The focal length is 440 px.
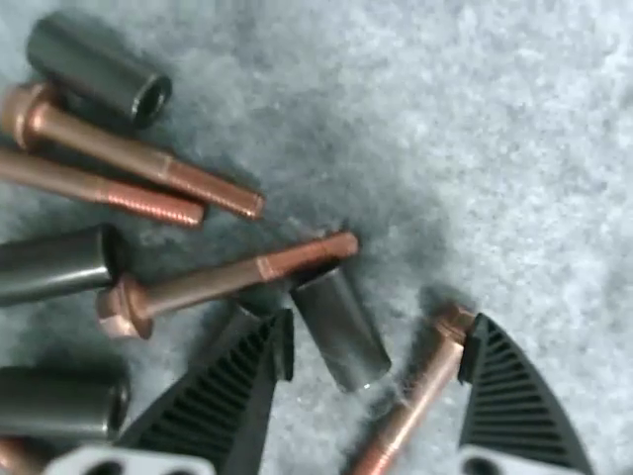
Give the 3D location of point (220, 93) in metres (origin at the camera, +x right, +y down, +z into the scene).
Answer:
(-0.032, -0.043, 0.134)

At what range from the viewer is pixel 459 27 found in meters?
0.139

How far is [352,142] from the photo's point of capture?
0.136 m

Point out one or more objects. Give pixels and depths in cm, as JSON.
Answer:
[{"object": "bolts", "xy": [226, 274], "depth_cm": 12.6}, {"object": "slanted bolt", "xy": [415, 391], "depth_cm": 13.2}]

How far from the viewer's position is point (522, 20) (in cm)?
14.0

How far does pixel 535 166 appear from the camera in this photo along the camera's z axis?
0.140 meters

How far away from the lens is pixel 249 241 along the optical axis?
13.4 centimetres

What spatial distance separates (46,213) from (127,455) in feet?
0.291

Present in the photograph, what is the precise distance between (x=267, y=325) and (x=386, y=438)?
0.053m

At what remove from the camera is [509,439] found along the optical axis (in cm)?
8.1

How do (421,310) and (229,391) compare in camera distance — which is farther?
(421,310)

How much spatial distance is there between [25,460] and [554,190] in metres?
0.174

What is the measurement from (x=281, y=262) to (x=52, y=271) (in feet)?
0.198

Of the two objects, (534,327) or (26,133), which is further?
(534,327)

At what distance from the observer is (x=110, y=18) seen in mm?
131

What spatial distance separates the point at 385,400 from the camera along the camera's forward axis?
136 mm

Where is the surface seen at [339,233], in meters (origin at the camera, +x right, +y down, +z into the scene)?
(0.003, -0.002, 0.132)

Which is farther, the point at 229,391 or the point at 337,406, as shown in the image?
the point at 337,406
